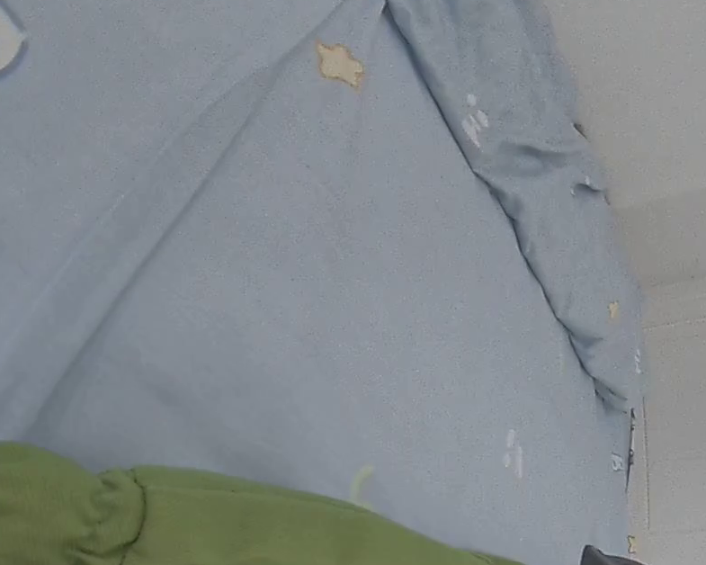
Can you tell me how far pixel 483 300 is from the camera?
354 millimetres

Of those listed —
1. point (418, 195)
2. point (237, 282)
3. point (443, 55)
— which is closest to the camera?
point (237, 282)

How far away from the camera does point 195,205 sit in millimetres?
156

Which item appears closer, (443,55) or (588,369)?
(443,55)

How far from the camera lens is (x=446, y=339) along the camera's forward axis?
0.286 m

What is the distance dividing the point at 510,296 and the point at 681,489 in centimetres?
81.4

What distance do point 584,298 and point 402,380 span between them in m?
0.416

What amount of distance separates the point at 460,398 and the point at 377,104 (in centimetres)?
19.2

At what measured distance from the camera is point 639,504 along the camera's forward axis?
0.847 meters

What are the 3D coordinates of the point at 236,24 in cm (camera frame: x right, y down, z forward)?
(-5.2, -11.5, 19.2)

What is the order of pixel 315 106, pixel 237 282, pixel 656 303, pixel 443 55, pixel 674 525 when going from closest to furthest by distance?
1. pixel 237 282
2. pixel 315 106
3. pixel 443 55
4. pixel 674 525
5. pixel 656 303

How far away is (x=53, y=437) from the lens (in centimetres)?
10.1

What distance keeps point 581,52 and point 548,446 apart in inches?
49.70

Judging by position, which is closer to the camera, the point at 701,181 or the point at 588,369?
the point at 588,369

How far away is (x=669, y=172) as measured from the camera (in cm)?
140.0

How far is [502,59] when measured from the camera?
395 mm

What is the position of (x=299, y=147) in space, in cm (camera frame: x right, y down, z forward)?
(-2.4, -6.2, 21.1)

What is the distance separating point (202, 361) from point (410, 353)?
0.430ft

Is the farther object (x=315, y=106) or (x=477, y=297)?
(x=477, y=297)

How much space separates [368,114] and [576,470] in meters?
0.480

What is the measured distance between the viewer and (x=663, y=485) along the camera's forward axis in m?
0.842

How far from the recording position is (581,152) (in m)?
0.547

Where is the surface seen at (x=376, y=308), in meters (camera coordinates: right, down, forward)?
(0.012, 0.013, 0.231)
